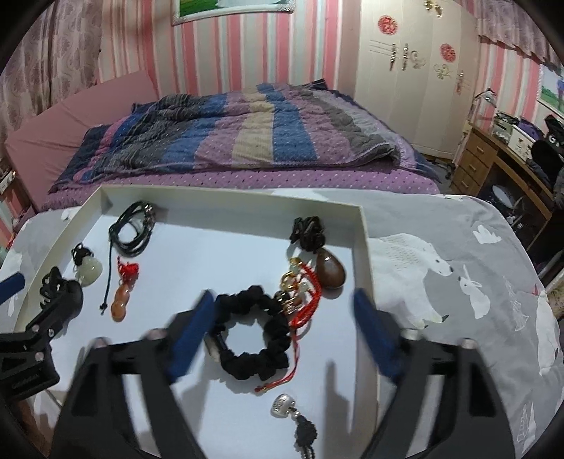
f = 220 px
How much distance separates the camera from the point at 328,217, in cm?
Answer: 20.1cm.
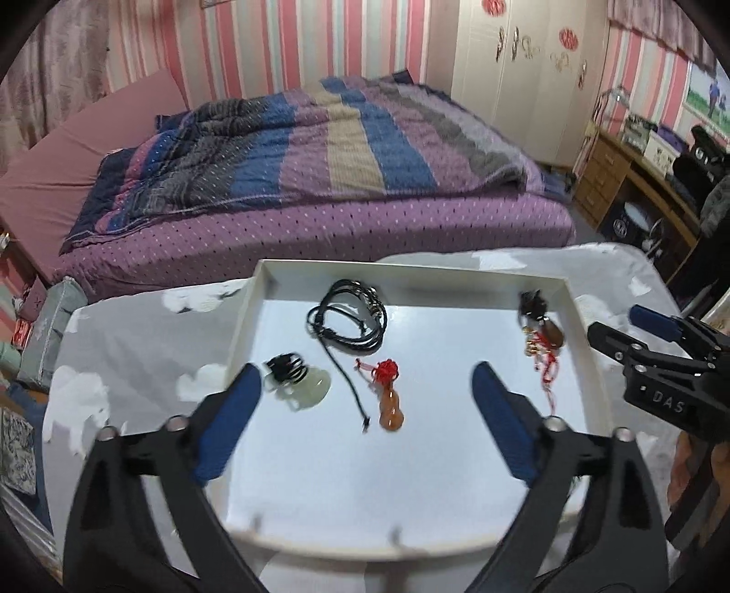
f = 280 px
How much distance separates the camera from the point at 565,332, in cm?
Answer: 25.6cm.
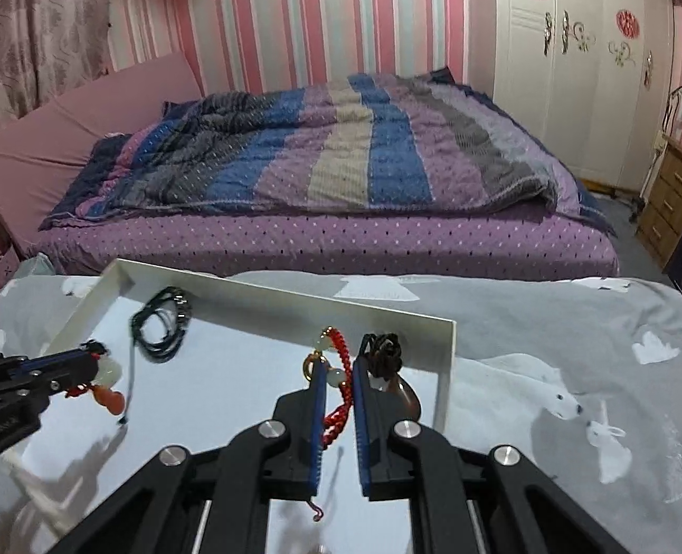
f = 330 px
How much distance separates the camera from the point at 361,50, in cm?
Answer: 204.5cm.
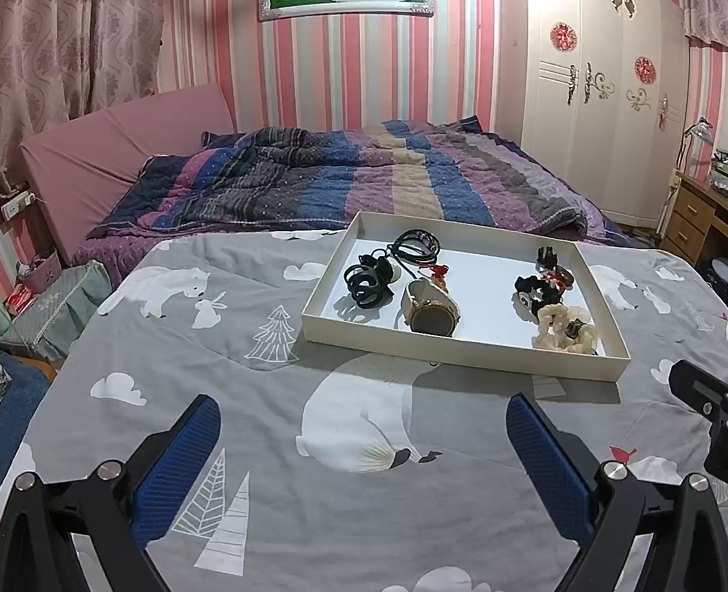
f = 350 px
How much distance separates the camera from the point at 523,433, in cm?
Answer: 9.9cm.
